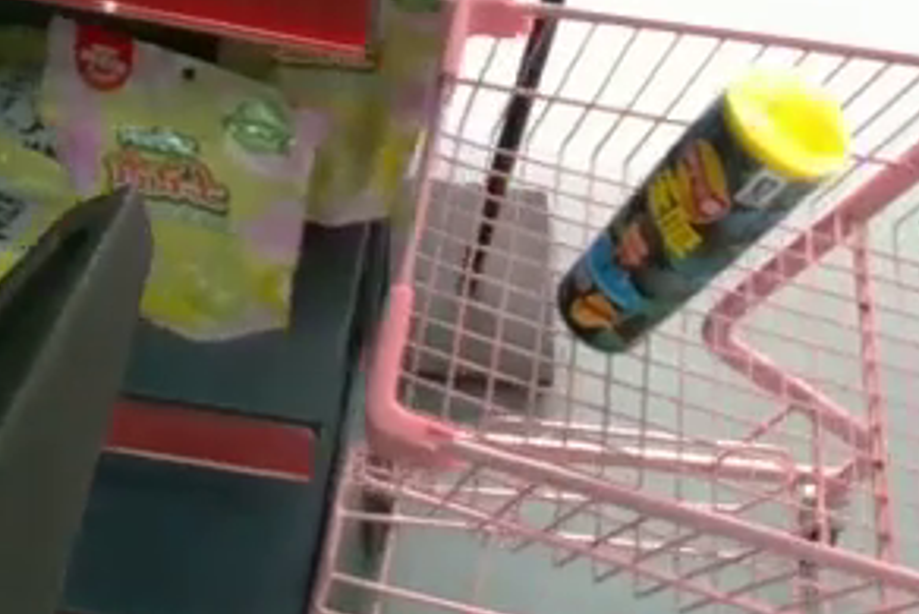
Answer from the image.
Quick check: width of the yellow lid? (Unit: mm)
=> approx. 64mm
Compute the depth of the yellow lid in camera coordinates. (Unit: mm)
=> approx. 509mm
